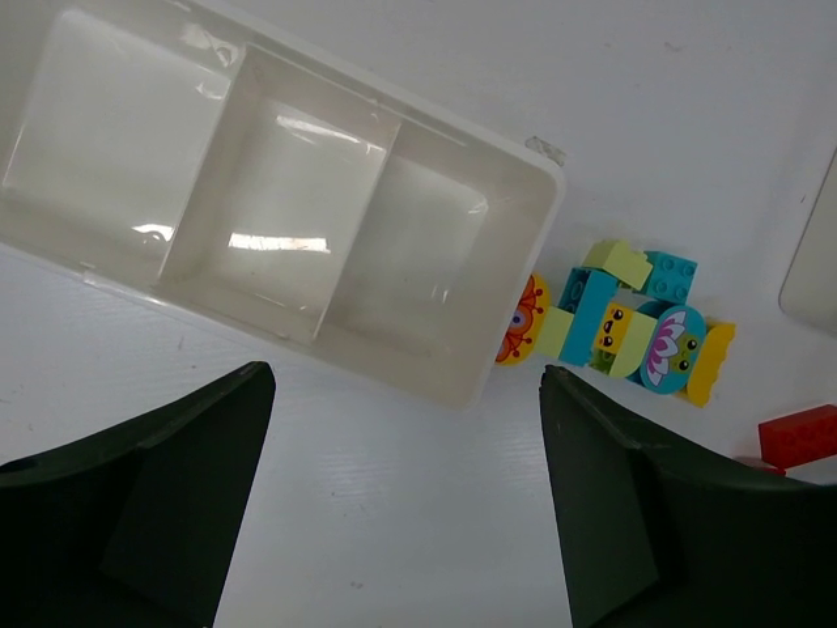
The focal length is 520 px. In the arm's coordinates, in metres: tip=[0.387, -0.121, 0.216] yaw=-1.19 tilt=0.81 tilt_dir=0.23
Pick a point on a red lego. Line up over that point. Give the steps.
Red lego: pixel (798, 438)
Where the gripper would land: (366, 318)
Error right in the picture ~ 0.324 m
Error up in the picture ~ -0.092 m
Picture right, in the arm's axes = (cos(yaw), sin(yaw)) = (cos(-1.19), sin(-1.19)) = (0.372, -0.928)
Picture up, in the arm's axes = (-sin(yaw), cos(yaw)) = (0.928, 0.372)
Move = error right * picture right + error up * picture up = 0.324 * (0.372, -0.928) + (-0.092) * (0.928, 0.372) = (0.035, -0.335) m
Target = tip + move = (0.387, -0.121) + (0.035, -0.335) = (0.422, -0.456) m
Length of the move = sqrt(0.035**2 + (-0.335)**2) = 0.337 m
Lined up before the move (within 0.02 m)? 0.337 >= 0.02, so no
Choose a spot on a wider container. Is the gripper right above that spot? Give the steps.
Wider container: pixel (283, 247)
Where the gripper would land: (366, 318)
Error right in the picture ~ -0.054 m
Error up in the picture ~ 0.048 m
Picture right, in the arm's axes = (cos(yaw), sin(yaw)) = (cos(-1.19), sin(-1.19)) = (0.372, -0.928)
Picture up, in the arm's axes = (-sin(yaw), cos(yaw)) = (0.928, 0.372)
Move = error right * picture right + error up * picture up = -0.054 * (0.372, -0.928) + 0.048 * (0.928, 0.372) = (0.024, 0.068) m
Target = tip + move = (0.387, -0.121) + (0.024, 0.068) = (0.411, -0.053) m
Length of the move = sqrt(0.024**2 + 0.068**2) = 0.072 m
Lined up (within 0.02 m)? 0.072 >= 0.02, so no
